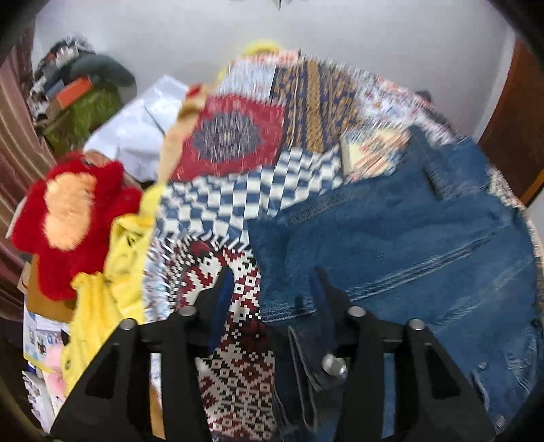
depth check: the surface at (x=405, y=163) vs the surface at (x=129, y=236), which is farther surface at (x=129, y=236)
I wonder if the surface at (x=130, y=299) is further away from the camera than the surface at (x=296, y=379). yes
Next, the distance between the surface at (x=296, y=379) and the surface at (x=405, y=163). I need it in m. 0.247
If you measured from the camera, would the surface at (x=239, y=207) or the surface at (x=419, y=294) be closer? surface at (x=419, y=294)
For this image, determine the depth of the surface at (x=311, y=322). I need it in m. 0.158
